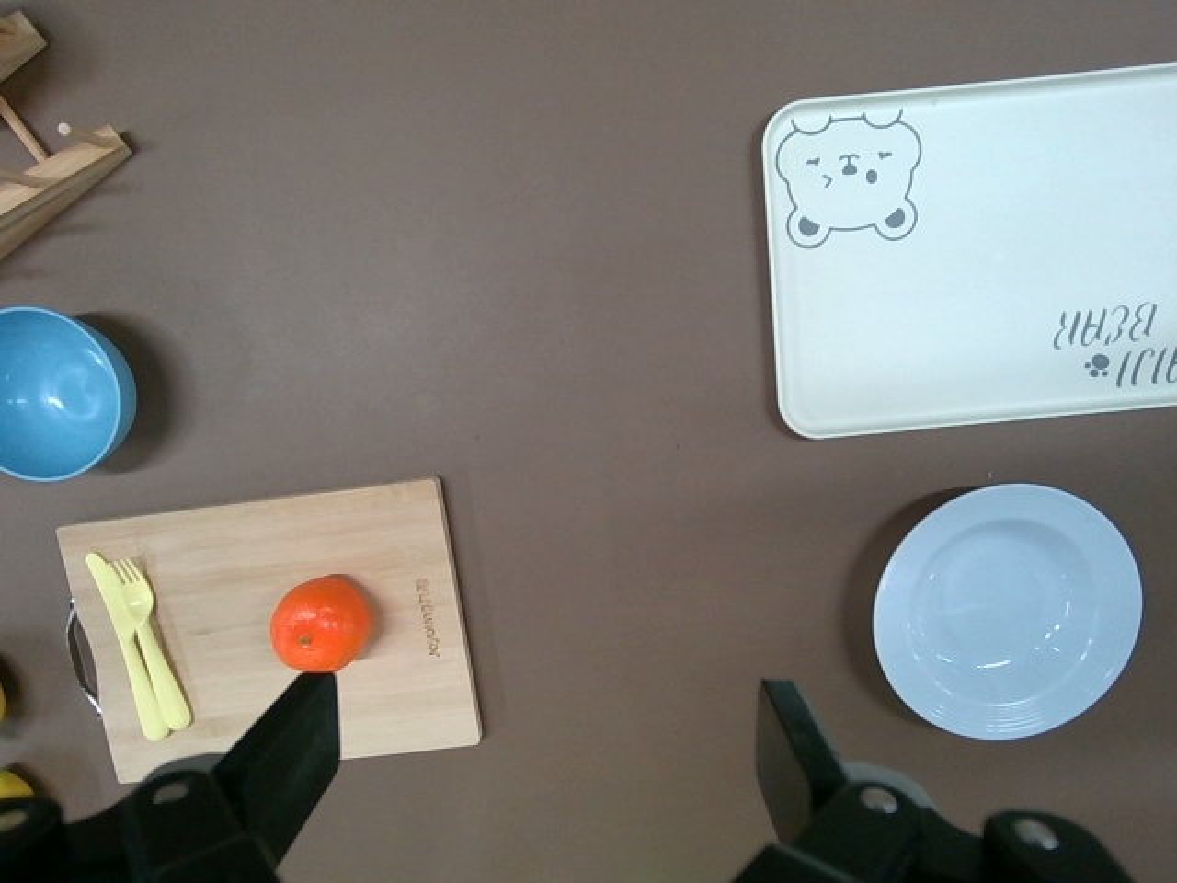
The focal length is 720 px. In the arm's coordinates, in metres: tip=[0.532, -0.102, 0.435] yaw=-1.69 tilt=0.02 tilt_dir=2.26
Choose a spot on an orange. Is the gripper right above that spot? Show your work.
Orange: at (320, 624)
Where the gripper would land: (588, 470)
Offset right in the picture ≈ -0.209 m
Offset up in the picture ≈ -0.108 m
Picture right, in the arm's axes = (cos(yaw), sin(yaw)) = (cos(-1.69), sin(-1.69)) = (-0.119, -0.993)
Picture up, in the arm's axes = (-sin(yaw), cos(yaw)) = (0.993, -0.119)
Move = offset right · picture right + offset up · picture up = -0.209 · (-0.119, -0.993) + (-0.108) · (0.993, -0.119) = (-0.082, 0.220) m
Goal = tip + move = (0.532, -0.102) + (-0.082, 0.220) = (0.450, 0.118) m
Length of the move = √((-0.082)² + 0.220²) = 0.235 m
Lined up (within 0.02 m)? 0.235 ≥ 0.02, so no
